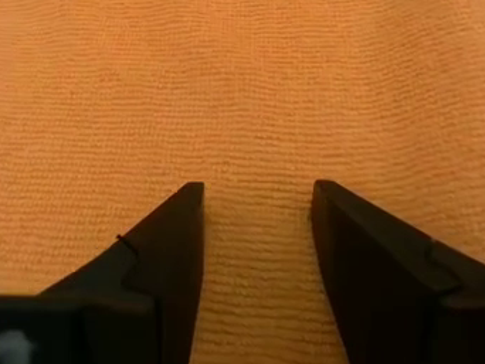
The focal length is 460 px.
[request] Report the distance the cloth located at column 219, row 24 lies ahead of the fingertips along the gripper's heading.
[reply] Approx. 5.1cm.
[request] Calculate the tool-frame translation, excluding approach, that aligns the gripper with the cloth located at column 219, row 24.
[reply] 0.9cm to the left, 3.4cm up.
